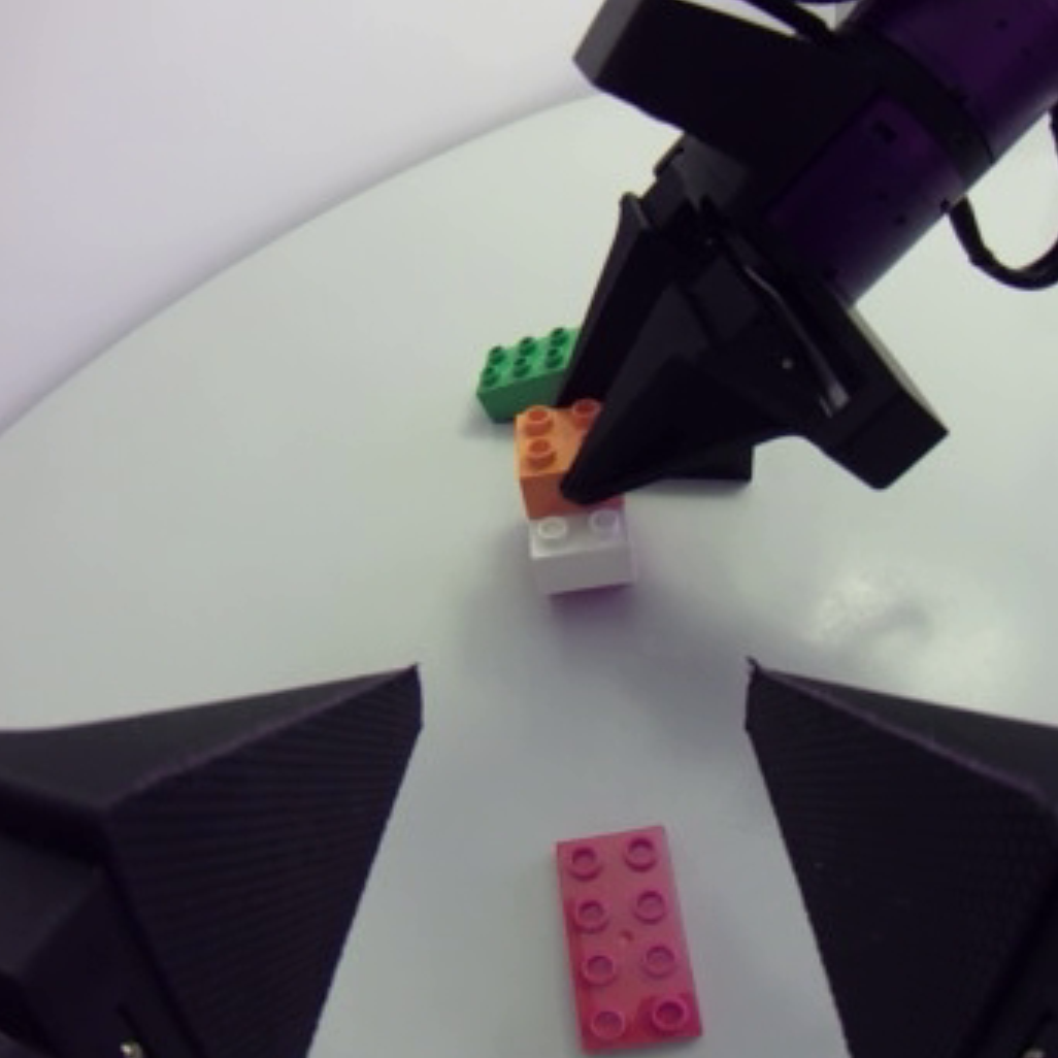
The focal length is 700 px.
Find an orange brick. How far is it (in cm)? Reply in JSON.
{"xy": [546, 428], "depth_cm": 22.3}
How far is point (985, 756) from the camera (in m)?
0.060
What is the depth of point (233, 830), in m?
0.063
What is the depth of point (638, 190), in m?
0.492
